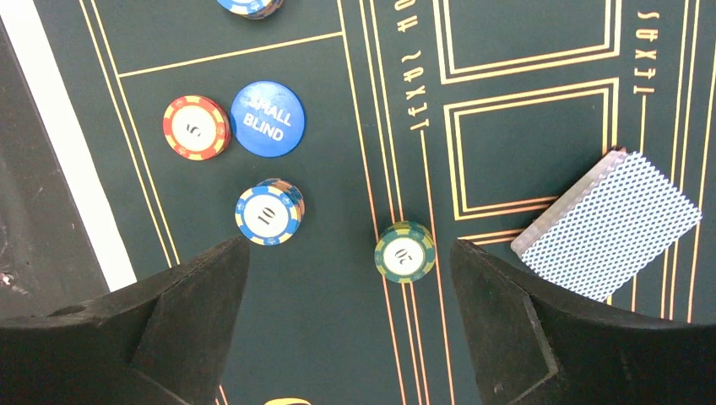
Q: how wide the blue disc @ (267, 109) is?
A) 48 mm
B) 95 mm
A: A) 48 mm
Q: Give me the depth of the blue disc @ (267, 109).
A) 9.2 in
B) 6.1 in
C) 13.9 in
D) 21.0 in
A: A) 9.2 in
